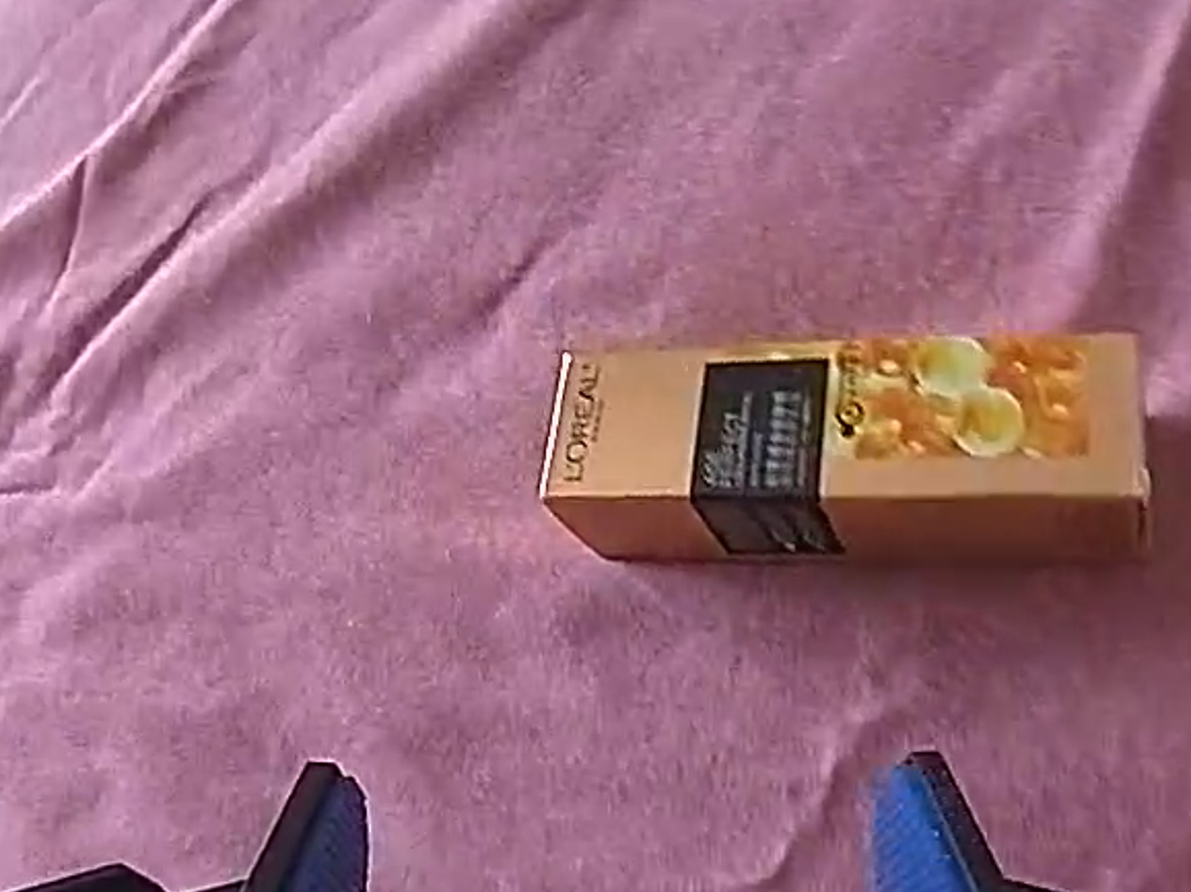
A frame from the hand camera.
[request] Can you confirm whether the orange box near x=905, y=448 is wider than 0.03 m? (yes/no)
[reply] yes
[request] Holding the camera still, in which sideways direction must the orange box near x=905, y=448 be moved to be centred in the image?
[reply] left
